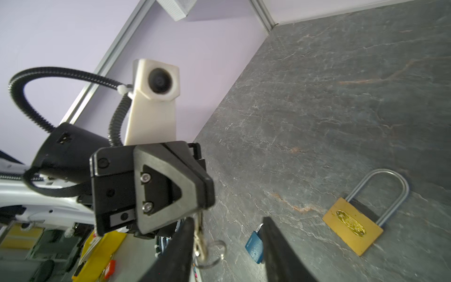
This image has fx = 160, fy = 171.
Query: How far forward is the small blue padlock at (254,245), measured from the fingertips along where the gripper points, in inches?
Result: 4.6 in
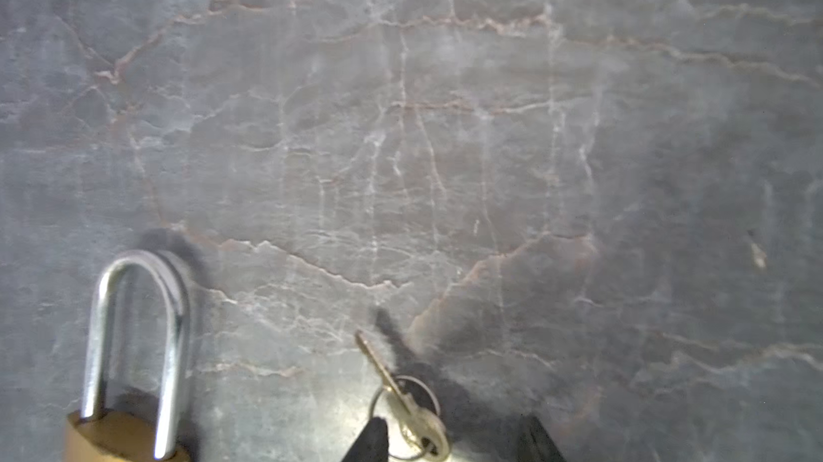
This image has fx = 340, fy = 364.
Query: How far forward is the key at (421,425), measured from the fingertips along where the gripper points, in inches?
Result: 0.3 in
